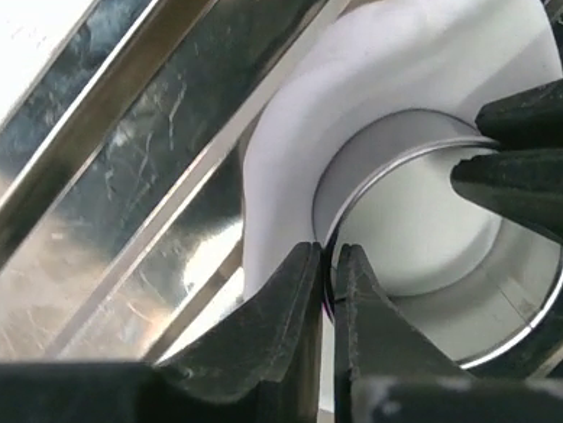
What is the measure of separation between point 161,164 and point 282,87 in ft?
0.12

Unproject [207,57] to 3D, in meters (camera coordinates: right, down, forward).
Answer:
(-0.017, -0.036, 0.150)

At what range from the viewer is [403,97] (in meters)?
0.15

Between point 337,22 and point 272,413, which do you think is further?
point 337,22

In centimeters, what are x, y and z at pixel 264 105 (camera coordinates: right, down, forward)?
(-0.4, -2.6, 15.5)

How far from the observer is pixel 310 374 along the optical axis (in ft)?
0.34

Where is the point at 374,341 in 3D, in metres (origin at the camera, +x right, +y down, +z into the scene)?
(0.013, 0.018, 0.087)

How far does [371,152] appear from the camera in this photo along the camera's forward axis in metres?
0.15

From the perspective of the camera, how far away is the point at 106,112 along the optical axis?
15.3 centimetres

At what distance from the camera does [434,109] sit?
15.2 cm

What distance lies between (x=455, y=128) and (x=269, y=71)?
4.7 centimetres

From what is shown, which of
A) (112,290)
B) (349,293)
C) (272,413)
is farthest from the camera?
(112,290)

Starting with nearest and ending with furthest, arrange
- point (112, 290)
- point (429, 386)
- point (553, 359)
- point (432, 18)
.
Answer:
point (429, 386)
point (432, 18)
point (112, 290)
point (553, 359)

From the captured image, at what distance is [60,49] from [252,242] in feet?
0.21

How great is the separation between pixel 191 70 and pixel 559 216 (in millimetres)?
89

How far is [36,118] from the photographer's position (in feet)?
0.50

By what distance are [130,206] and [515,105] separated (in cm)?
9.6

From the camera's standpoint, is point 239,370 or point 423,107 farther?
point 423,107

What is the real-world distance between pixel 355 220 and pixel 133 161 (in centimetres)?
5.6

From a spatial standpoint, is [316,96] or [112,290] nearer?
[316,96]

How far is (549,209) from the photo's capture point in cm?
11.5

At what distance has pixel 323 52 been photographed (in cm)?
14.8

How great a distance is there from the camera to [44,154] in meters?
0.16
